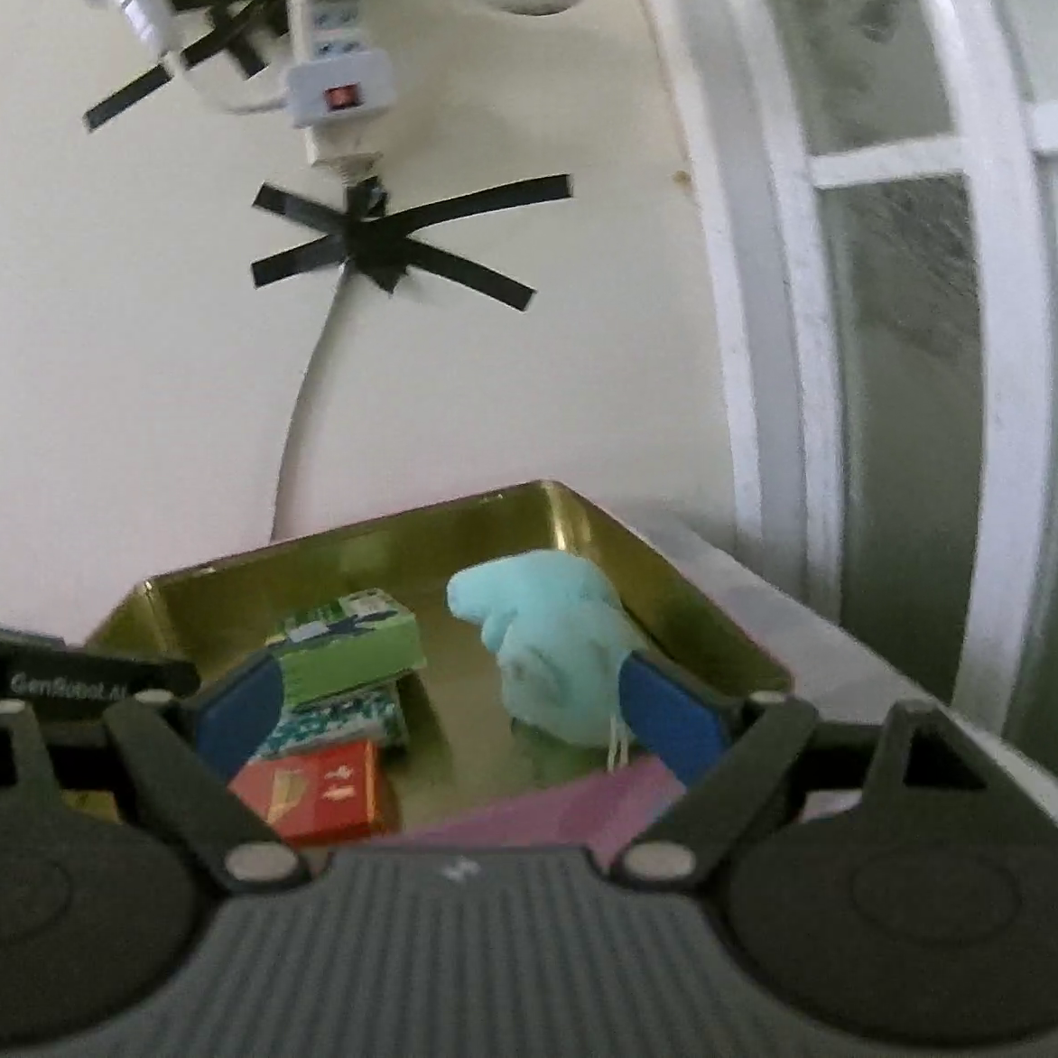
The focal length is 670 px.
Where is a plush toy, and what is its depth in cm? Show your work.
Location: (561, 635)
Endpoints: (502, 680), (624, 611)
Apparent span = sqrt((624 - 502)^2 + (680 - 611)^2) = 140 px
Physical span: about 5.9 cm
Distance = focal length * physical span / apparent span = 670 * 5.9 / 140 = 28.2 cm
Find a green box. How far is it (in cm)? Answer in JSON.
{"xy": [360, 640], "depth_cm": 32.0}
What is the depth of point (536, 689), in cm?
25.7
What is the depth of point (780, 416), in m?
0.478
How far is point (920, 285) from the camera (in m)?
0.320
